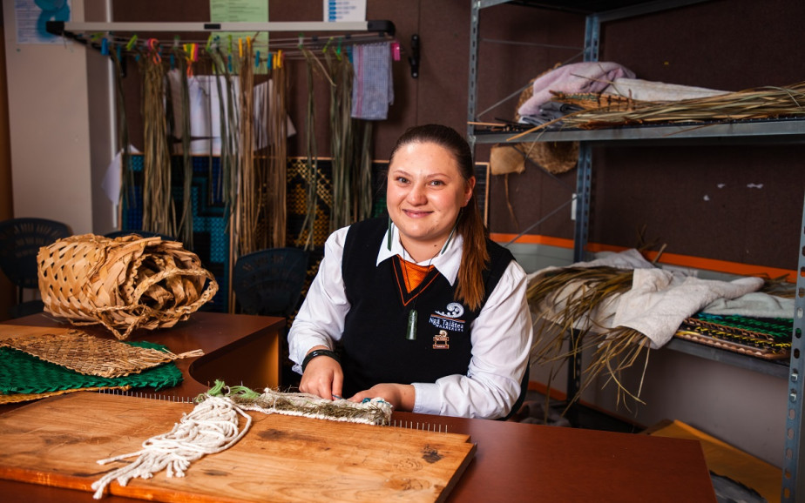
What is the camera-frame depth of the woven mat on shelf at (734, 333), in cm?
206.2
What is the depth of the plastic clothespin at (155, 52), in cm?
359.7
